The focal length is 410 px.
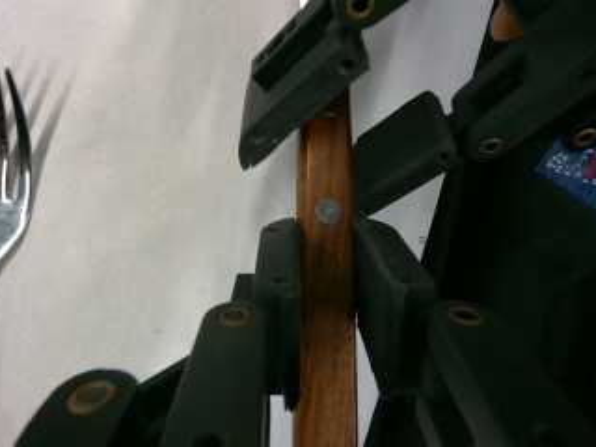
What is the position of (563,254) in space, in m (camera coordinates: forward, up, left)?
(0.206, -0.016, -0.135)

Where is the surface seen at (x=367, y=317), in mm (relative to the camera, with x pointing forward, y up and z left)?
(82, -19, -14)

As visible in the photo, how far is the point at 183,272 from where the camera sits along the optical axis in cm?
14.4

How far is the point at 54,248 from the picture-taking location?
13.4 centimetres

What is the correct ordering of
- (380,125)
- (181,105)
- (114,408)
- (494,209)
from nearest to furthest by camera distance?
(114,408), (380,125), (181,105), (494,209)

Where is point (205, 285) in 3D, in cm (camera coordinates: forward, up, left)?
(14.5, -2.3, 3.3)

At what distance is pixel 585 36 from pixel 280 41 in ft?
0.222

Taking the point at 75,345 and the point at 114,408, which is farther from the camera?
the point at 75,345

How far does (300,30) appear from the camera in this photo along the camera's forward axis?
0.086 metres

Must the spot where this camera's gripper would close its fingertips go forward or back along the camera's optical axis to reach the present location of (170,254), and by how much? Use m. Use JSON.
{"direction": "forward", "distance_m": 0.029}

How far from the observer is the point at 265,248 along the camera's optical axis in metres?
0.082

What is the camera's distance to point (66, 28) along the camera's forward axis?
137 mm

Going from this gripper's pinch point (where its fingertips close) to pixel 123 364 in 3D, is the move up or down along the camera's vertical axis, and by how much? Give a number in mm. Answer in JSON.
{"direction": "down", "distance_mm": 41}

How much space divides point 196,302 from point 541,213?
0.177m

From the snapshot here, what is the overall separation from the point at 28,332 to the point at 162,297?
4.4 centimetres

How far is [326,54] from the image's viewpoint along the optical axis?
0.076 meters

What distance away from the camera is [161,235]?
0.142m

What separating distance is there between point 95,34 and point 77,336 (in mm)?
105

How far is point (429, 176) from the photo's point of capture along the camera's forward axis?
0.111 metres

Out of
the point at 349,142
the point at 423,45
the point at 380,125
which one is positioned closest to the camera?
the point at 349,142

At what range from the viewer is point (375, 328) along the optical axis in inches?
3.05

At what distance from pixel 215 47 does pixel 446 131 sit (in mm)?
91

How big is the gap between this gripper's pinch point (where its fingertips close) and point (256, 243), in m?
0.043

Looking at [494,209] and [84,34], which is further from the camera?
[494,209]

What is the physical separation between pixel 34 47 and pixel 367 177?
0.120 meters

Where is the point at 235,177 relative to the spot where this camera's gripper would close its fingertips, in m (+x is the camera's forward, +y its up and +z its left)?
(0.036, 0.025, 0.031)

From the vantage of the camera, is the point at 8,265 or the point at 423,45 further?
the point at 423,45
